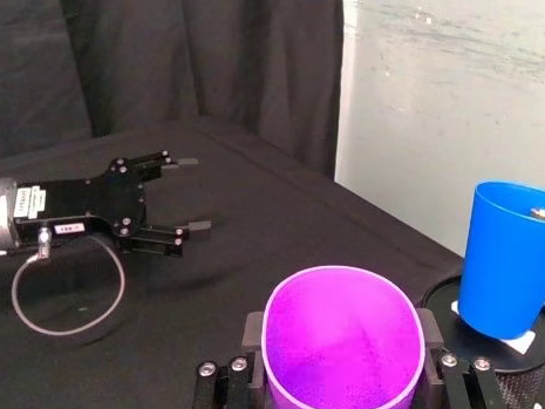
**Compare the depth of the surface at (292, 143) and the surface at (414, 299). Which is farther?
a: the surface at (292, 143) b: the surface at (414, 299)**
a

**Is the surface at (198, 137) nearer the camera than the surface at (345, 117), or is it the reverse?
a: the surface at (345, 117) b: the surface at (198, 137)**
b

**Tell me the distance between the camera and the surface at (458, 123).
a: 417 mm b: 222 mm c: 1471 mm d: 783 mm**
d

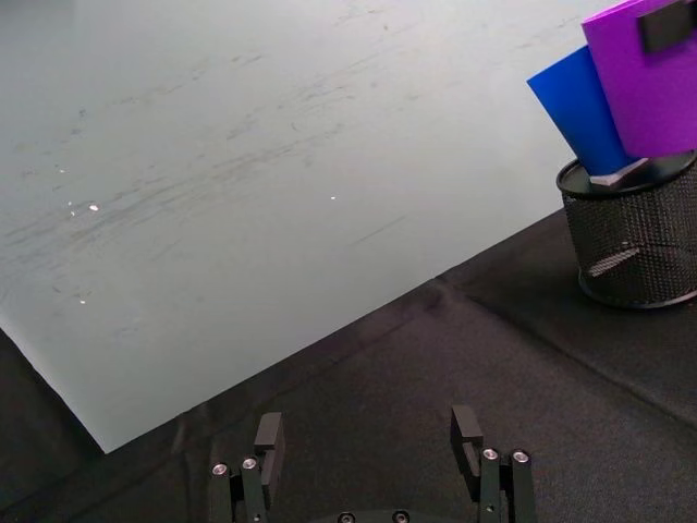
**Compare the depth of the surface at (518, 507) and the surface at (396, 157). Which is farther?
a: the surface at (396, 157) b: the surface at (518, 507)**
a

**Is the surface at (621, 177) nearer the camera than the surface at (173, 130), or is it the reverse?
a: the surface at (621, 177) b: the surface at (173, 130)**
a

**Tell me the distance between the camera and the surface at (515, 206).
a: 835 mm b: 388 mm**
a

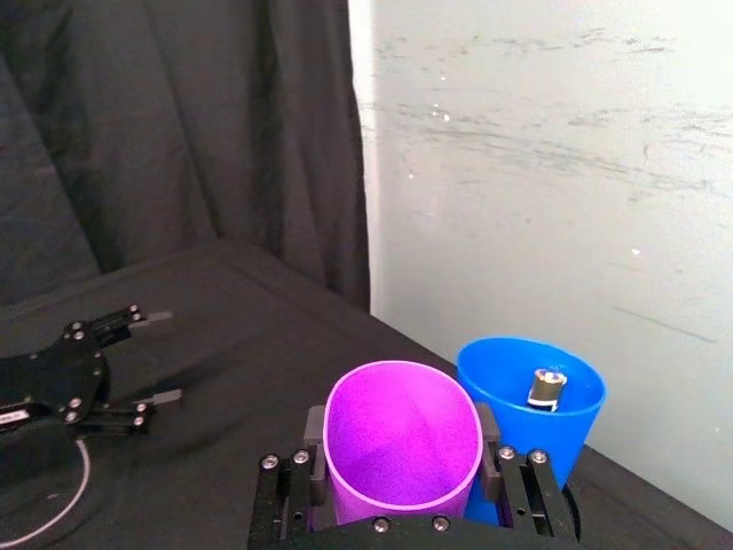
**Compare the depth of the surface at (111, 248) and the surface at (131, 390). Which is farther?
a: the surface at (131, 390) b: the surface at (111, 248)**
b

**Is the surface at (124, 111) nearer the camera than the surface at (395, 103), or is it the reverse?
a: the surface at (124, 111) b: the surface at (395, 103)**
a

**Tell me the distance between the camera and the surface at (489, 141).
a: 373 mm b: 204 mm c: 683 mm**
c

